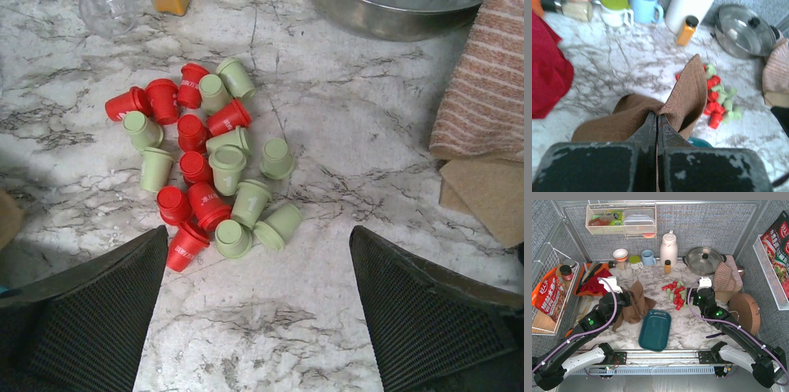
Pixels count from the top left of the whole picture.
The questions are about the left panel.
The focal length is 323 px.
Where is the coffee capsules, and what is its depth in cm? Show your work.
Pixel: (205, 175)
Edge pixels: (194, 151), (196, 182)
Apparent span = √((196 - 194)² + (182 - 151)²) = 31 px
Real span ≈ 3.0 cm
Depth = focal length · real span / apparent span = 323 · 3.0 / 31 = 31.3 cm
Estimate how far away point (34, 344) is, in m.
0.063
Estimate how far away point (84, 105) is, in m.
0.380
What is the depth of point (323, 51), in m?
0.393
